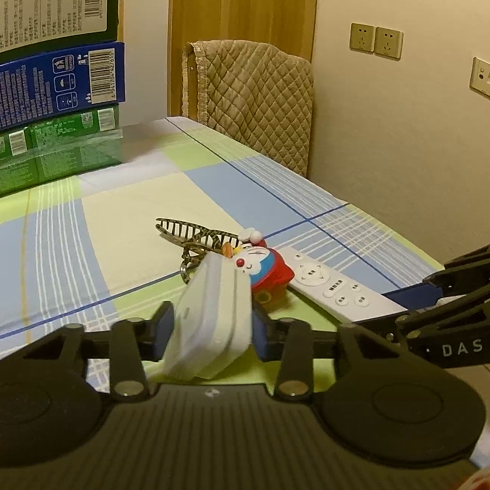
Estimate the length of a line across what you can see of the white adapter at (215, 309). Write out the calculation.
True span ≈ 6.7 cm
Edge pixels: (200, 378), (228, 258)
Span in the image = √((228 - 200)² + (378 - 258)²) = 123 px
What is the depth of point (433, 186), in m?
0.58
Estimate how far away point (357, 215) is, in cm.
32.2
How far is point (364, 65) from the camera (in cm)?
61.3
